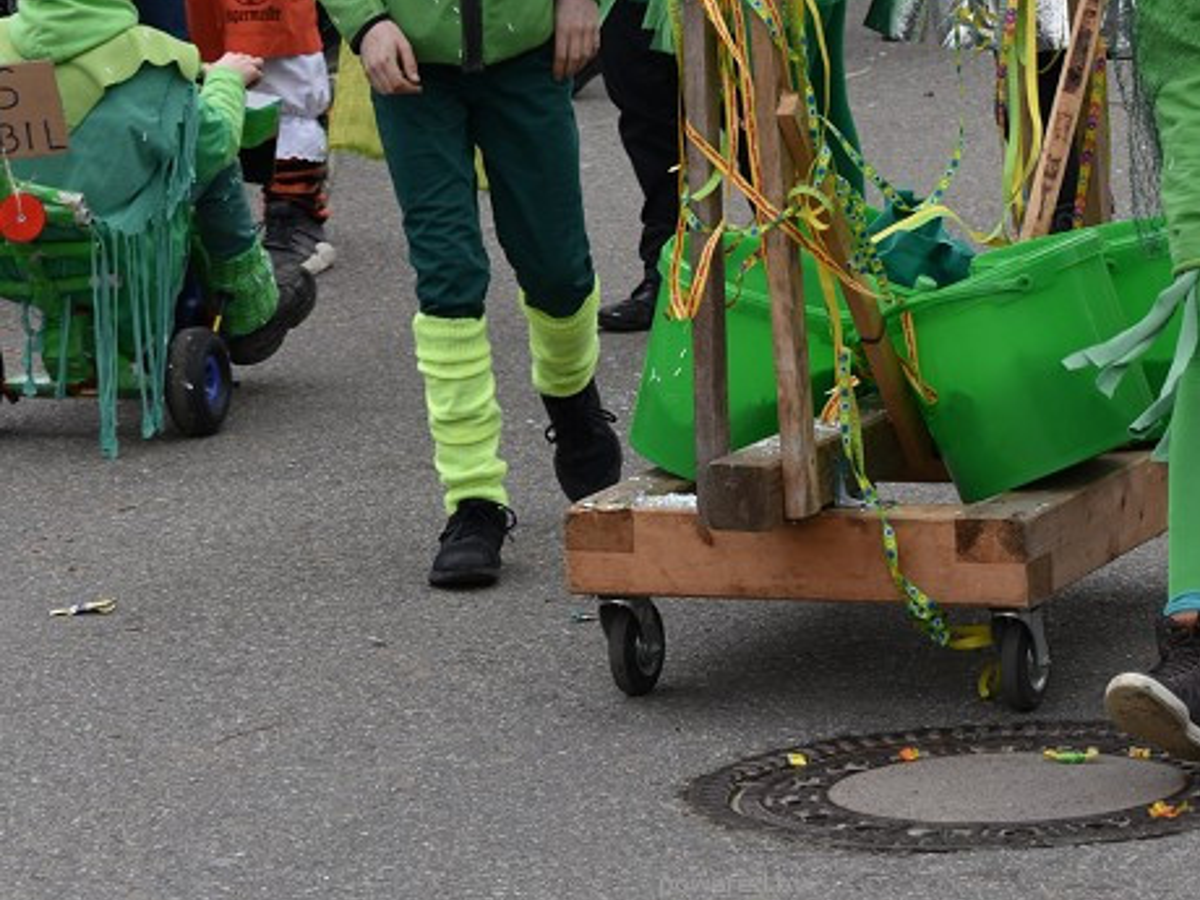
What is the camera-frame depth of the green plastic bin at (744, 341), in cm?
1027.3
